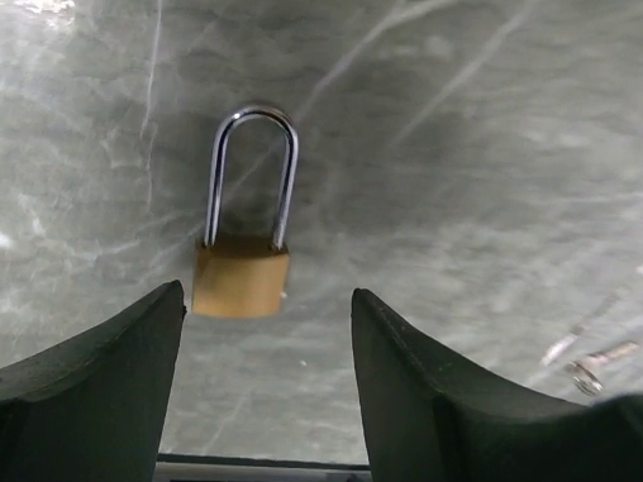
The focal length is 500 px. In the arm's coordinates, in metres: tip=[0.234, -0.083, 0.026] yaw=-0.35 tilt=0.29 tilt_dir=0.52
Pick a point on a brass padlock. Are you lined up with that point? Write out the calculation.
Brass padlock: at (239, 280)
Going straight down, the gripper lands at: (262, 275)
Error right in the picture: about -0.007 m
Error up in the picture: about -0.001 m
Picture right, in the arm's axes = (cos(yaw), sin(yaw)) = (cos(-0.35), sin(-0.35)) = (0.939, -0.343)
Picture up, in the arm's axes = (-sin(yaw), cos(yaw)) = (0.343, 0.939)
Move = error right * picture right + error up * picture up = -0.007 * (0.939, -0.343) + (-0.001) * (0.343, 0.939) = (-0.007, 0.001) m
New position = tip + move = (0.234, -0.083) + (-0.007, 0.001) = (0.227, -0.082) m
Length of the move = sqrt((-0.007)^2 + 0.001^2) = 0.007 m
Lined up (within 0.02 m)? 0.007 < 0.02, so yes
